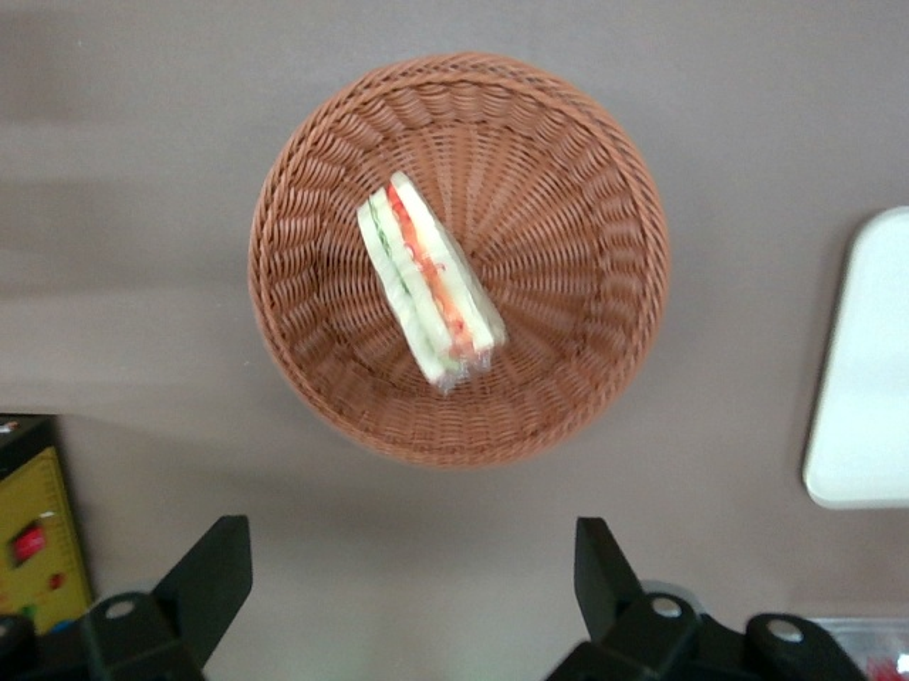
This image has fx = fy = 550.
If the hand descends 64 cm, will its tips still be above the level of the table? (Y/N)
N
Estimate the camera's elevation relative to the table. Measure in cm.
43.5 cm
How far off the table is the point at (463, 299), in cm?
11.0 cm
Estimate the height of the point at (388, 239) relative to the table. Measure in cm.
6.1 cm
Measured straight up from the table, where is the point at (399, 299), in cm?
9.4 cm
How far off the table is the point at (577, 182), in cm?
1.7 cm
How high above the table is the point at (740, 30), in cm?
0.0 cm
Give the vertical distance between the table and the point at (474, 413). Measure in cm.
2.5 cm
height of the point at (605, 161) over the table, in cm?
5.2 cm
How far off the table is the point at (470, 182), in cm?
1.6 cm
